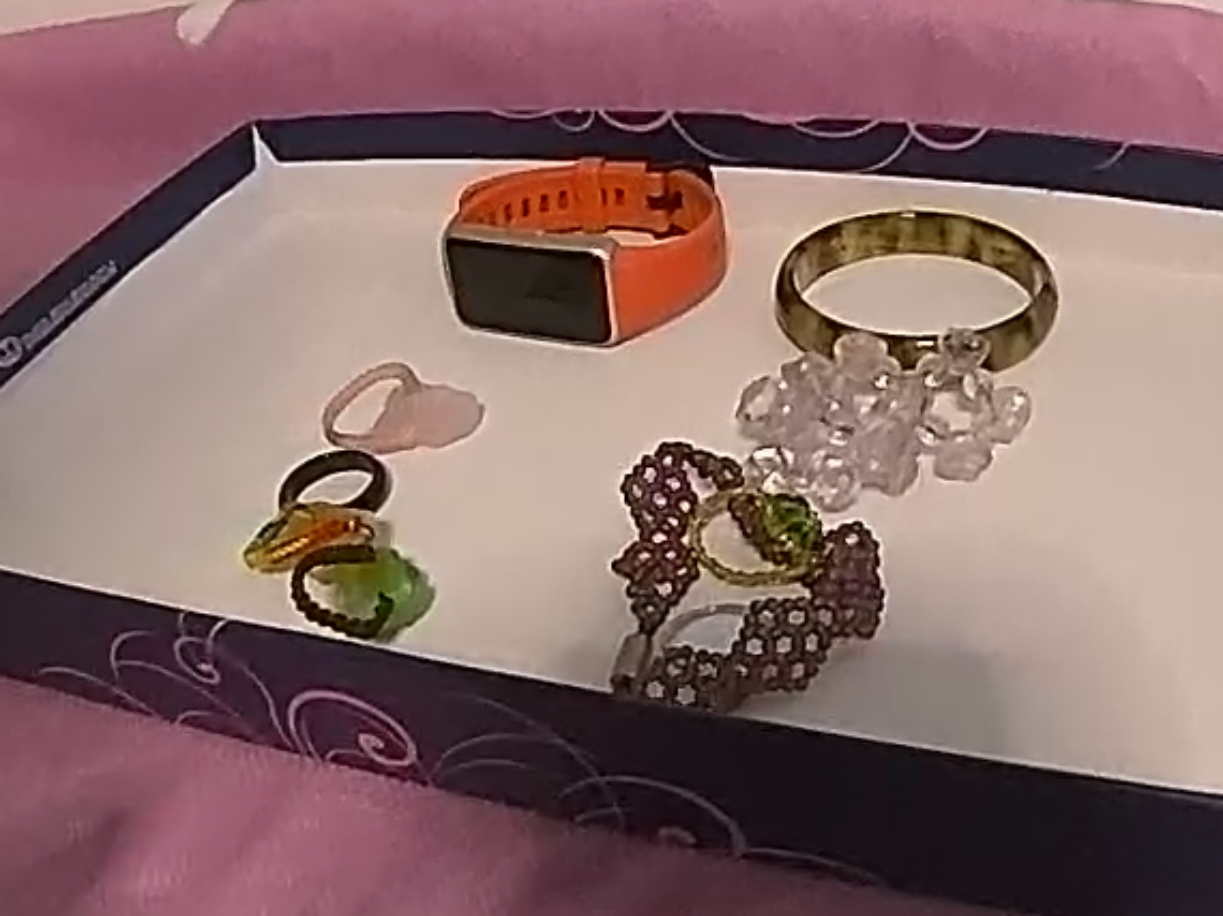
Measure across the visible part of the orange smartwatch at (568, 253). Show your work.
Physical size ≈ 6.3 cm
Opposite edges: (445, 253), (726, 253)
Apparent size = 726 - 445 = 281 px
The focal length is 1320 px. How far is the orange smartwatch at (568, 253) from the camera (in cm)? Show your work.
Distance from the camera = focal length · physical size / apparent size = 1320 · 6.3 / 281 = 29.6 cm
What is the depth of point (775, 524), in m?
0.219
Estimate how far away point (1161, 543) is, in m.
0.220
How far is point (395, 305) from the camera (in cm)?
31.1
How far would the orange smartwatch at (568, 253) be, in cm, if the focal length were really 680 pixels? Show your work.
Distance from the camera = focal length · physical size / apparent size = 680 · 6.3 / 281 = 15.2 cm
